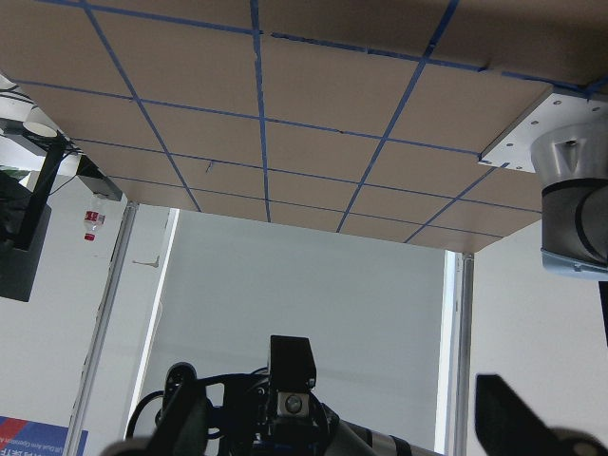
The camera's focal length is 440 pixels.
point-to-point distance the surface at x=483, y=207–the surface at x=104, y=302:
116 centimetres
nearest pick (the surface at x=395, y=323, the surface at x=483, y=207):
the surface at x=483, y=207
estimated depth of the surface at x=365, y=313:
254 centimetres
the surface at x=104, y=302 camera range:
140 centimetres
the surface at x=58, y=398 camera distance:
233 centimetres
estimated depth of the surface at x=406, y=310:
255 centimetres
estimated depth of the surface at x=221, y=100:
81 centimetres
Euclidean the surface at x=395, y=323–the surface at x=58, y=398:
187 centimetres
